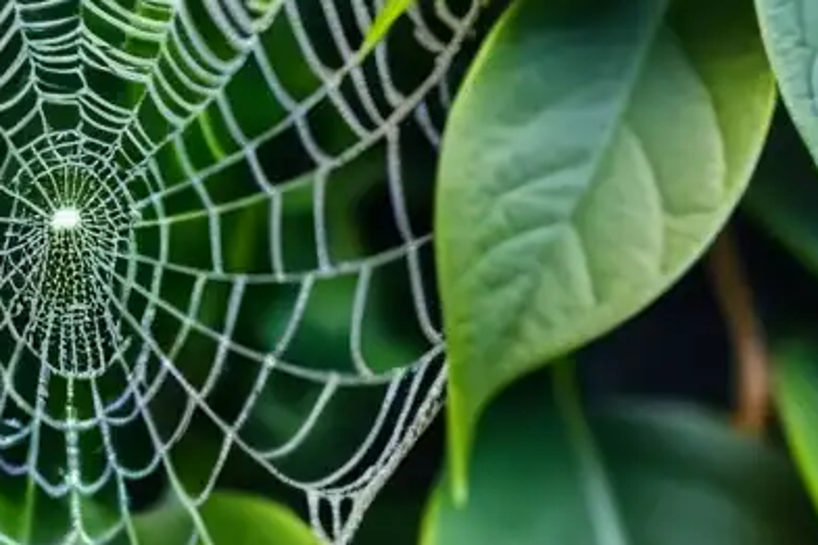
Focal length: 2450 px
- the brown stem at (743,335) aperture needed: 0.6cm
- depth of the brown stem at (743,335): 39.1cm
